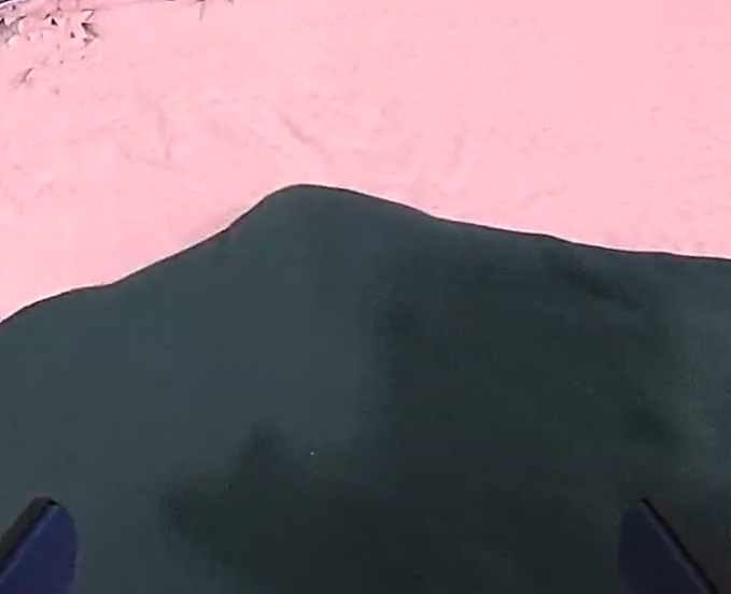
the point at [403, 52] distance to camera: 30.7 centimetres.
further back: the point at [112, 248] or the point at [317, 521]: The point at [112, 248].
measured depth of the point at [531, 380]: 21.8 centimetres.
